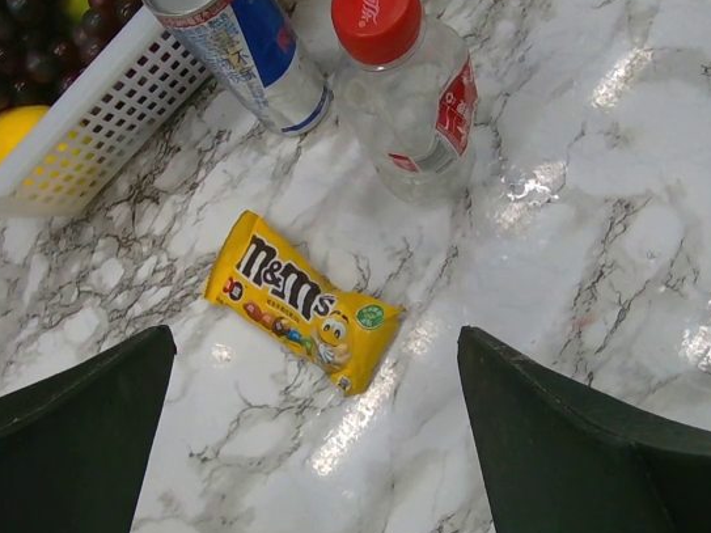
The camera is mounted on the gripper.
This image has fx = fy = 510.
Estimate the left/right move needed to align the gripper with the red cap. Give it in centimetres. Tell me briefly.
Probably 2.0 cm right.
At what distance from the camera does the short bottle at pixel (405, 88) appear (centimetres)? Answer in a sentence.
It's roughly 19.5 cm from the lens.
how far left-right is the short bottle at pixel (405, 88) relative to the hand
Give it in centimetres. Tell me briefly.
Maybe 3.3 cm right.
Give the along-axis distance from the fingertip plane to the red cap. Give it in centimetres. Tell me briefly.
9.4 cm in the pointing direction.
